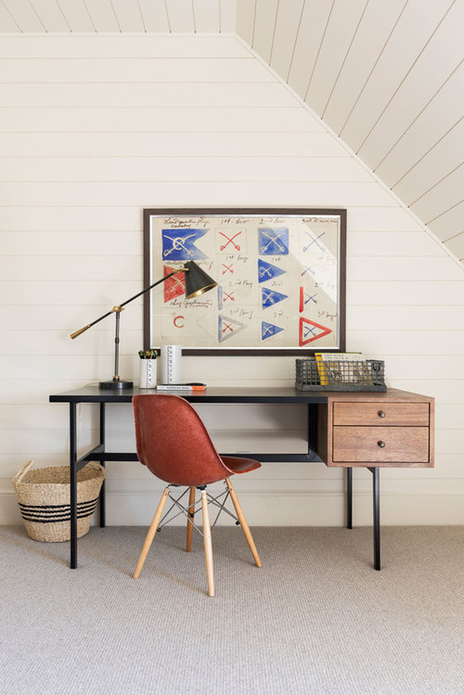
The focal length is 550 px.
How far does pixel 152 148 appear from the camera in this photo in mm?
2869

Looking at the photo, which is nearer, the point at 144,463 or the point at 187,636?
the point at 187,636

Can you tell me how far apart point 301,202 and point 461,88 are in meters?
1.03

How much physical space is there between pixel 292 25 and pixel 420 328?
5.14 ft

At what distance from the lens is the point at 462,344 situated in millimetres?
2857

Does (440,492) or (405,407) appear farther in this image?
(440,492)

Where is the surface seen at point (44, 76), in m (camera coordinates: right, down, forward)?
(-0.98, -1.41, 2.87)

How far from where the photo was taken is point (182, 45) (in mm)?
2863

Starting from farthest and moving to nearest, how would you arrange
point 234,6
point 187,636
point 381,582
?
point 234,6 > point 381,582 > point 187,636

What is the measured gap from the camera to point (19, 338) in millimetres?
2865

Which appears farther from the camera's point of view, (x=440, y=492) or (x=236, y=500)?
(x=440, y=492)

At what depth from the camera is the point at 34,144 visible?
2.86 meters

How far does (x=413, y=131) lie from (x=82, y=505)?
88.5 inches

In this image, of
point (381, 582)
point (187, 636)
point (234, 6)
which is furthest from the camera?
point (234, 6)

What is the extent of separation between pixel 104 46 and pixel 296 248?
145 cm

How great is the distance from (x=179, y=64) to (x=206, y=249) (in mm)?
977

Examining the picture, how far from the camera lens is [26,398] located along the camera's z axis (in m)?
2.87

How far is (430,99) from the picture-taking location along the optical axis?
2123 millimetres

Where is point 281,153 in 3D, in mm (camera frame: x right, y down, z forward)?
(256, -1011, 2869)

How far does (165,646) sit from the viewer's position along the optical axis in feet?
5.48

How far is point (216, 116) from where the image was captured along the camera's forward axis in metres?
2.87

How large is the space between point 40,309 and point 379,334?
178 cm

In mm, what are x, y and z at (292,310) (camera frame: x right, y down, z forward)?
(318, -191, 2869)
